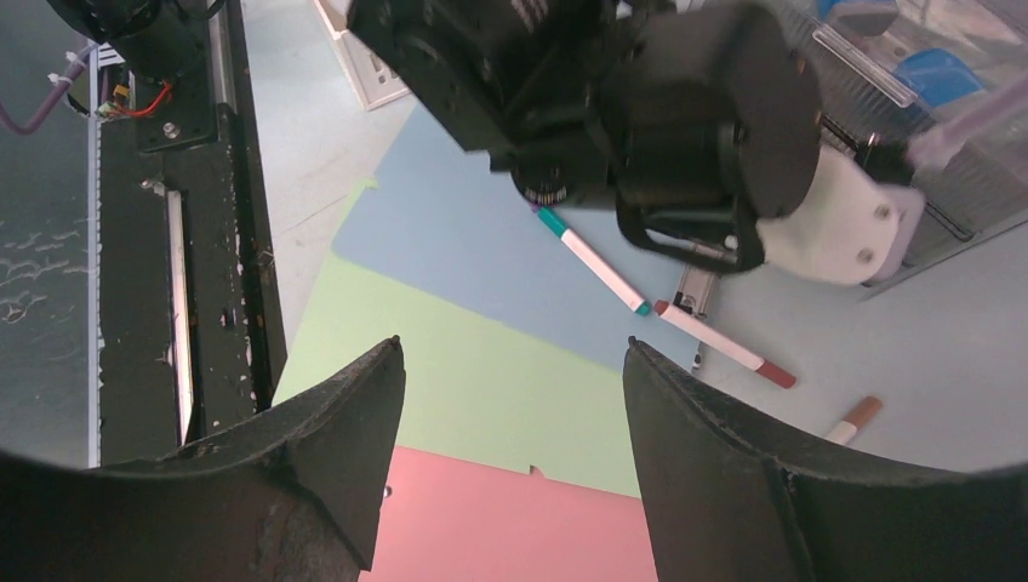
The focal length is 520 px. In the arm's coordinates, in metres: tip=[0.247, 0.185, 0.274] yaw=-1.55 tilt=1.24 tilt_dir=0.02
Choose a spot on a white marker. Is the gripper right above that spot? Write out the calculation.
White marker: pixel (708, 336)
Where the gripper would land: (518, 428)
Error right in the picture ~ 0.144 m
Error up in the picture ~ 0.066 m
Picture right, in the arm's axes = (cos(yaw), sin(yaw)) = (cos(-1.55), sin(-1.55)) = (0.021, -1.000)
Picture up, in the arm's axes = (-sin(yaw), cos(yaw)) = (1.000, 0.021)
Move = error right * picture right + error up * picture up = 0.144 * (0.021, -1.000) + 0.066 * (1.000, 0.021) = (0.069, -0.143) m
Target = tip + move = (0.247, 0.185) + (0.069, -0.143) = (0.316, 0.042) m
Length of the move = sqrt(0.069**2 + (-0.143)**2) = 0.159 m
Lined up (within 0.02 m)? 0.159 >= 0.02, so no
